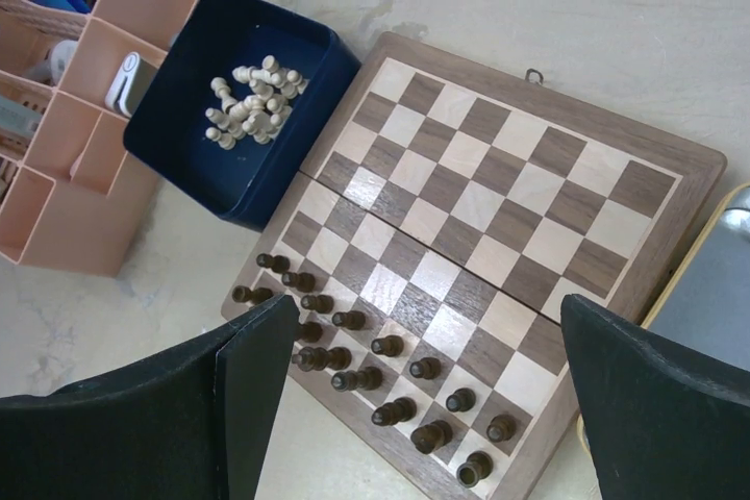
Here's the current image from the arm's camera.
For the fingers to line up with the beige pawn @ [220, 138], the hand should shift 0.210 metres to the left.
The straight-line distance between the gripper tips and the board @ [483, 200] is 0.191 metres.
In the gripper's forward direction, the gap from the tips to the beige pawn @ [220, 138] measures 0.293 metres.
